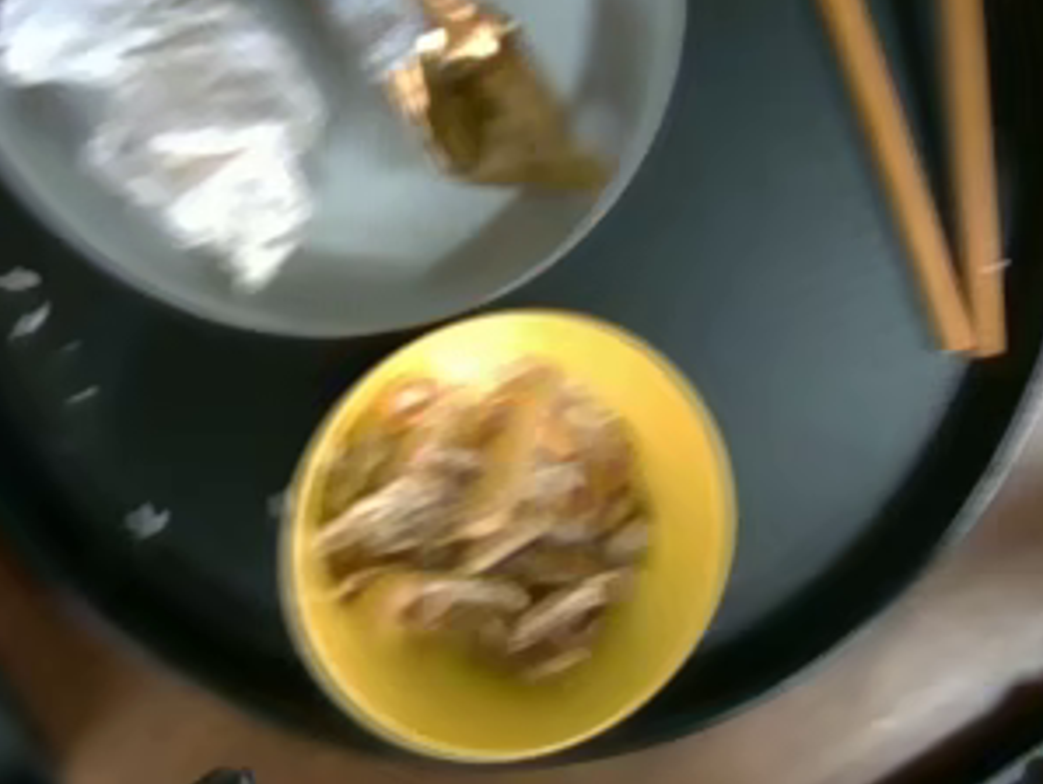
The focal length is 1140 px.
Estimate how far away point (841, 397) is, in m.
0.384
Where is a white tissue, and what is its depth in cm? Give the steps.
Position in the image: (159, 75)
Opposite edges: (99, 177), (244, 6)
Span in the image = sqrt((244 - 99)**2 + (177 - 6)**2) = 224 px
True span ~ 5.3 cm
Distance from the camera = focal length * true span / span in the image = 1140 * 5.3 / 224 = 27.0 cm
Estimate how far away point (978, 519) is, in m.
0.418
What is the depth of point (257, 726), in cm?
33.1
